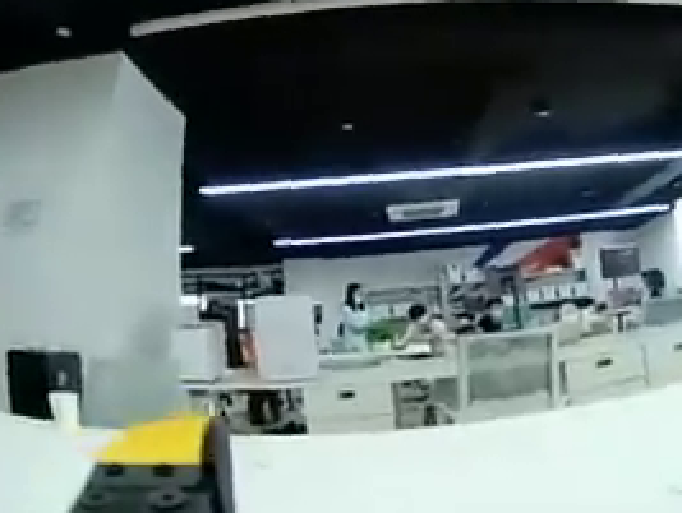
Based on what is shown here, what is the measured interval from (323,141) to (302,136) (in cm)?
20.3

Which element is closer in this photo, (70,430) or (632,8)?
(70,430)

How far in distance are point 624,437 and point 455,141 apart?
412.4cm

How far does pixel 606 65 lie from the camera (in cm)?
338.6

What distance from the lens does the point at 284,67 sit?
3.438 metres

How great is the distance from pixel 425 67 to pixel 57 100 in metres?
2.458

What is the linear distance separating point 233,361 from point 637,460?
2.536 metres

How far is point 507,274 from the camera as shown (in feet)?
16.725

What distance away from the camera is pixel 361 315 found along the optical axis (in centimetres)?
550.5

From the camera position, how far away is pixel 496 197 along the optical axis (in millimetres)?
5107

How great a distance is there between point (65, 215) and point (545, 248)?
14.088 ft

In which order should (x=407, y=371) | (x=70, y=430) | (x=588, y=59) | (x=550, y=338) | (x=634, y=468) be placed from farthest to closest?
(x=588, y=59) > (x=407, y=371) > (x=550, y=338) > (x=70, y=430) > (x=634, y=468)

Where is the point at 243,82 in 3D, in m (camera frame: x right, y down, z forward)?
(-0.715, -1.177, 3.613)

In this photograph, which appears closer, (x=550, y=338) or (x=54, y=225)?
(x=550, y=338)

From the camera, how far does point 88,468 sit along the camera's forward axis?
2.570ft

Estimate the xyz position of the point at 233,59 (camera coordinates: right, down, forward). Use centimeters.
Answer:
(-74.5, -124.2, 333.0)

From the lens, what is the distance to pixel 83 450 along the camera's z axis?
912 mm

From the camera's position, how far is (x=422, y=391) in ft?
8.444

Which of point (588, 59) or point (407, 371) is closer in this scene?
point (407, 371)

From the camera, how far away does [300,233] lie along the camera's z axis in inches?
223.92

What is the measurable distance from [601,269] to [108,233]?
4241 millimetres

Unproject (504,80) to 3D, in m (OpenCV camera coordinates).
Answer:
(1.164, -1.273, 3.621)

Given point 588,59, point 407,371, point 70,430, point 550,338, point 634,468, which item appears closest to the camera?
point 634,468
